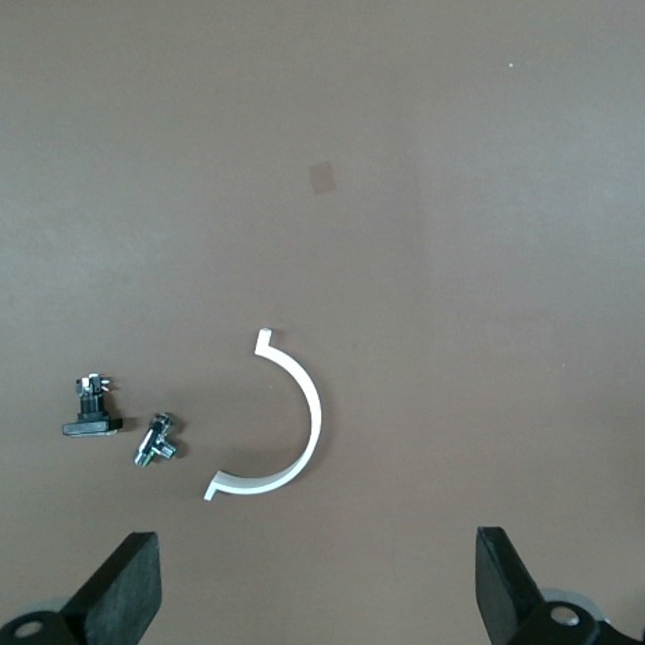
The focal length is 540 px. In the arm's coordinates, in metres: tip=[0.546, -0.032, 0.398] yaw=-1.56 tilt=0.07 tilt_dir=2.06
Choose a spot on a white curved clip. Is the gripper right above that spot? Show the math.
White curved clip: pixel (225, 483)
Spot straight below the gripper: (368, 352)
Offset right in the image ≈ -0.153 m
Offset up in the image ≈ -0.136 m
Image right, in the arm's axes = (cos(yaw), sin(yaw)) = (cos(-1.56), sin(-1.56)) = (0.011, -1.000)
Image up, in the arm's axes = (-sin(yaw), cos(yaw)) = (1.000, 0.011)
Move = offset right · image right + offset up · image up = -0.153 · (0.011, -1.000) + (-0.136) · (1.000, 0.011) = (-0.138, 0.152) m
Goal = tip + move = (0.546, -0.032) + (-0.138, 0.152) = (0.408, 0.120) m
Length of the move = √((-0.138)² + 0.152²) = 0.205 m
Lined up (within 0.02 m)? 0.205 ≥ 0.02, so no
